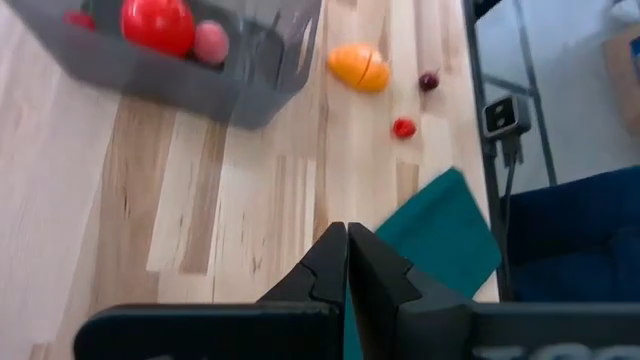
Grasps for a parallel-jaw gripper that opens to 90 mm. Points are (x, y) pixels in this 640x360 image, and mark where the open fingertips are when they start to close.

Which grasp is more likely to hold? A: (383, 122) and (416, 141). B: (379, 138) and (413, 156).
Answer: A

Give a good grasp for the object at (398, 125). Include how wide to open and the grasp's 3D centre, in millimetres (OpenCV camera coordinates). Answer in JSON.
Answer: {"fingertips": [[389, 114], [411, 146]], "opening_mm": 44, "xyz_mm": [90, -60, 370]}

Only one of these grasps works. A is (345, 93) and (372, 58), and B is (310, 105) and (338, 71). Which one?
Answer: A

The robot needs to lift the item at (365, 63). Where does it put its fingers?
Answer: [[334, 39], [377, 102]]

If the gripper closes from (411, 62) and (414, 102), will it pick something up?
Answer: No

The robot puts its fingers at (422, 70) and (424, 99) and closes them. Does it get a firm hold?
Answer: Yes

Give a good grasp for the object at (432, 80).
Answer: [[414, 71], [435, 98]]

